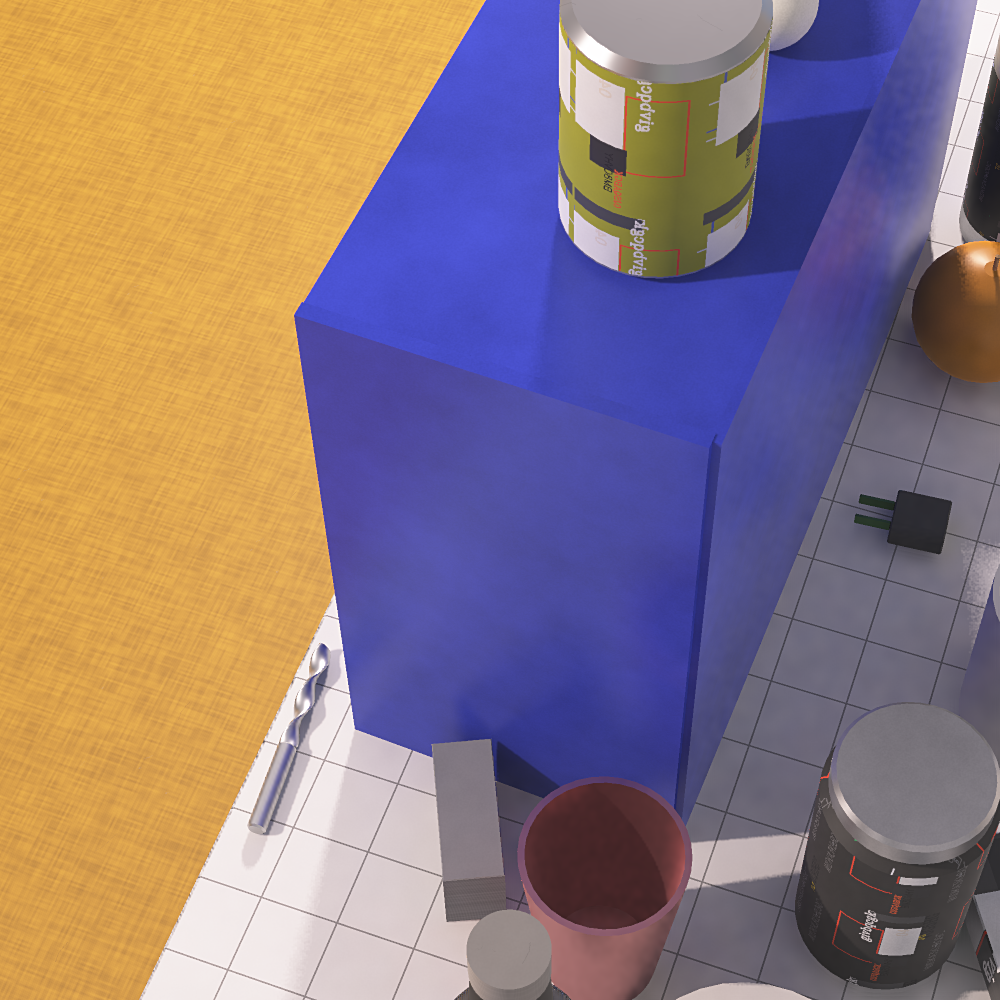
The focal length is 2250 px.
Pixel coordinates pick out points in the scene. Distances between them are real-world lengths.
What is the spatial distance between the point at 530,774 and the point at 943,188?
456mm

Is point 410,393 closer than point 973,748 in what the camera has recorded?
Yes

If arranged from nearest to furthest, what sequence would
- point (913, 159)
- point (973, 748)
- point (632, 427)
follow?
point (632, 427)
point (973, 748)
point (913, 159)

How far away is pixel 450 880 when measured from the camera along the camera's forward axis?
100.8 cm

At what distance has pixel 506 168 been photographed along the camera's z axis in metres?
0.88

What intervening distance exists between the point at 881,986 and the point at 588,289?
36.8 centimetres

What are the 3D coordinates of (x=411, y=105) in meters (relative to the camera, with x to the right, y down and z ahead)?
(-0.091, -0.406, 2.316)

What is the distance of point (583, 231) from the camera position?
2.760 ft

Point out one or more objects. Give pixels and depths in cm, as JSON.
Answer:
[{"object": "jar", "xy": [897, 844], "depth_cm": 90.8}]

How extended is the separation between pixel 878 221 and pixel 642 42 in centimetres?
29.9

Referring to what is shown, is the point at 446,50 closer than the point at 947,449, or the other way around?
the point at 947,449

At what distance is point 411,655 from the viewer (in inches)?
40.10

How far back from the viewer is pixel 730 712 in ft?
3.60

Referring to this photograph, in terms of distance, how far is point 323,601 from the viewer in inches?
77.73

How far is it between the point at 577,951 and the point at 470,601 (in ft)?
0.51

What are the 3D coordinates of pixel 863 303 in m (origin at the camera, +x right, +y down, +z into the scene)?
(0.175, -0.094, 1.082)

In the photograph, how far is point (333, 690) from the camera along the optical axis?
1116 millimetres

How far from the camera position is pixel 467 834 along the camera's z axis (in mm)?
1021
